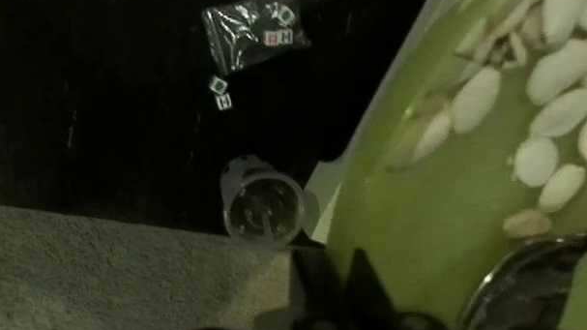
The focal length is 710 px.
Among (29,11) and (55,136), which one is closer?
(29,11)

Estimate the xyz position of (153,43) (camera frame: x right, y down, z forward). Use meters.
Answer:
(-0.168, -0.145, 0.843)

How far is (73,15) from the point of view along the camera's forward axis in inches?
31.87

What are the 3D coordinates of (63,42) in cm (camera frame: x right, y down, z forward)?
(-26.9, -14.4, 81.5)

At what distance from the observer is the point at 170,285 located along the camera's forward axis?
1420mm

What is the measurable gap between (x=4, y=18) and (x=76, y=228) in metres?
0.618

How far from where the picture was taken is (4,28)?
2.602ft

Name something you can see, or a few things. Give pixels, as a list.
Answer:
- bowl (419, 235)

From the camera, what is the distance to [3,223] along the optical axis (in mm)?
1286

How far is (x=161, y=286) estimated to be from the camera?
1414mm

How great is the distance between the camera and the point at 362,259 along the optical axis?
0.160 meters

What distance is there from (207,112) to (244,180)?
16.0cm

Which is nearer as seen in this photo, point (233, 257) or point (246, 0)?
point (246, 0)

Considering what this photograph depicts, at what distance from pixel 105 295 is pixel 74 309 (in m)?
0.069

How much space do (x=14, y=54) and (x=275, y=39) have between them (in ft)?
1.023

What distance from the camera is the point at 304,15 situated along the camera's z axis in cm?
88.4

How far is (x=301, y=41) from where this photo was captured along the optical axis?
2.930 ft

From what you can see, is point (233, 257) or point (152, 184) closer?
point (152, 184)
